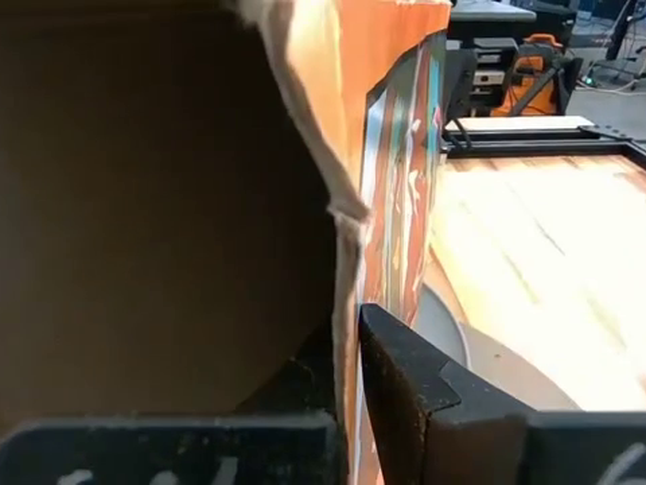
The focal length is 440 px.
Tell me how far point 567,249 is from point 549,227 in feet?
0.157

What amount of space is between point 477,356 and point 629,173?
492mm

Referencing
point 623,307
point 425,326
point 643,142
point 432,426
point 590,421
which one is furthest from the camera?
point 643,142

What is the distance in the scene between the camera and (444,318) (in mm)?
384

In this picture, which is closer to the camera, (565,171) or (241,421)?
(241,421)

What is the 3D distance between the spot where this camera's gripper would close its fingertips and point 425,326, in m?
0.291

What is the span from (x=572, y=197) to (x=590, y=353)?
297 millimetres

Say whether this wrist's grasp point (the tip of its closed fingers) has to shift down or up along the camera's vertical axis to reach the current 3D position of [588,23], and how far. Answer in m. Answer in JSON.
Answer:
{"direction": "up", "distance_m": 2.039}

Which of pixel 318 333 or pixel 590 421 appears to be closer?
pixel 590 421

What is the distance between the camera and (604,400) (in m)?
0.334

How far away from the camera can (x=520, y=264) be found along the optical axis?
473mm

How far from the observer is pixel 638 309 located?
1.373ft

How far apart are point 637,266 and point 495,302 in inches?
7.26

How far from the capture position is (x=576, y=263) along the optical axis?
1.565ft

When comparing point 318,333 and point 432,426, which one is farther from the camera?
point 318,333

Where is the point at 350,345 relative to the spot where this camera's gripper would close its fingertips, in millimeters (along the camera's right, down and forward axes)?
(-4, 0, -27)

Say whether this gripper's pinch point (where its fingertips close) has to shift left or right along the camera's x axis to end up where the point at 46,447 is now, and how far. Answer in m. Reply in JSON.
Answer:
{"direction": "left", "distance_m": 0.031}

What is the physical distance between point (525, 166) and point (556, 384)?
42.3 cm

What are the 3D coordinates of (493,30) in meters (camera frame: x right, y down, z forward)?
(0.400, -0.498, 1.031)

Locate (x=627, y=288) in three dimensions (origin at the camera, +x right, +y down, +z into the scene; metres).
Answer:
(0.308, 0.047, 0.443)

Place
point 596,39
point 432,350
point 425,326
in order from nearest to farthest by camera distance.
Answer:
point 432,350
point 425,326
point 596,39

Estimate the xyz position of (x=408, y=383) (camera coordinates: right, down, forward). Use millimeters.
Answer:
(13, 21, 65)

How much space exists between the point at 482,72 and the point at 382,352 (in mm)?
344

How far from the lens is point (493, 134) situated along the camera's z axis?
743mm

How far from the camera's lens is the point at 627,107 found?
3439 millimetres

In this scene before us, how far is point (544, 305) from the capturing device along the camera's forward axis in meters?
0.421

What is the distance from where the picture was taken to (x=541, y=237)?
1.691 ft
